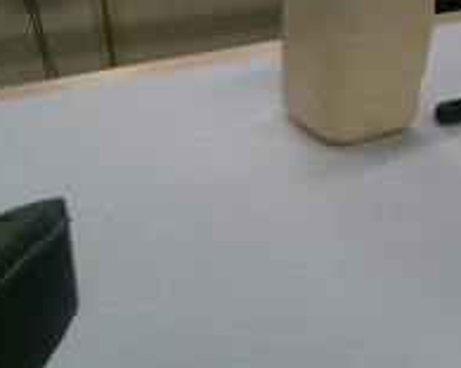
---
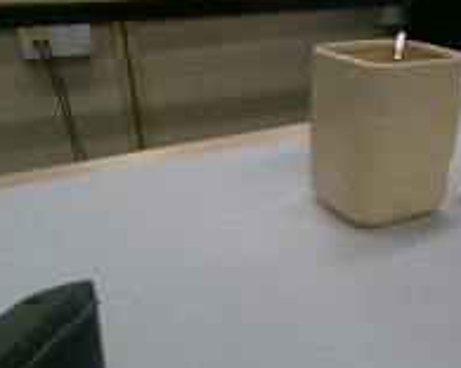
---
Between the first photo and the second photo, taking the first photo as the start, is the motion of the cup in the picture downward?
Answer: yes
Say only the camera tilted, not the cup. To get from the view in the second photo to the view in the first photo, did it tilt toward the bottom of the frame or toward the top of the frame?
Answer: toward the bottom of the frame
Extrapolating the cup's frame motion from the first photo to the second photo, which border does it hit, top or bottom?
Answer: bottom
